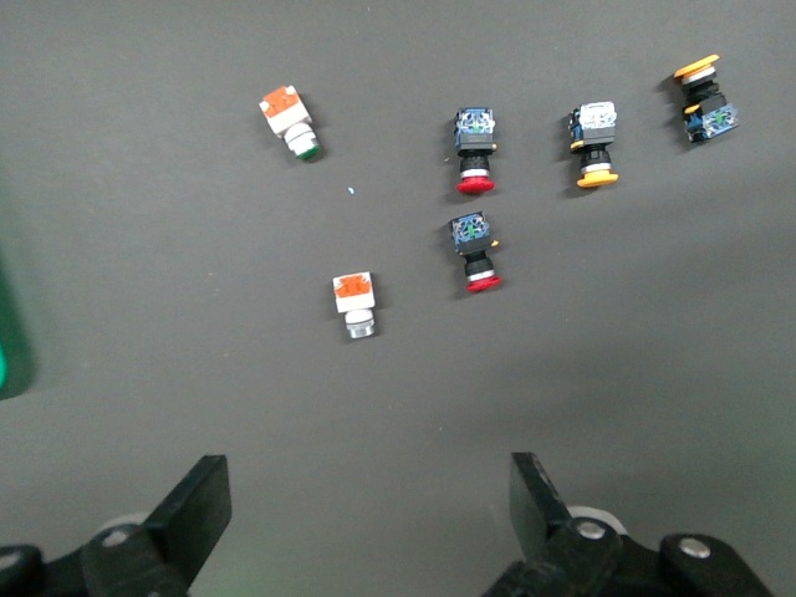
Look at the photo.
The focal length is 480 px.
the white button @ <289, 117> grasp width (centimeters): 4
